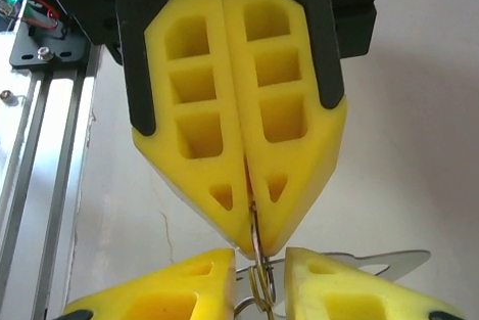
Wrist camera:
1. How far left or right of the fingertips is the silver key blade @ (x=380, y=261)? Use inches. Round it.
That's 3 inches to the right.
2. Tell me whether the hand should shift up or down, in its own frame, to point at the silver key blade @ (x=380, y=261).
The gripper should go down.
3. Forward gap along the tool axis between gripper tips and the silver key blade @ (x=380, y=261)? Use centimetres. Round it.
Around 14 centimetres forward.
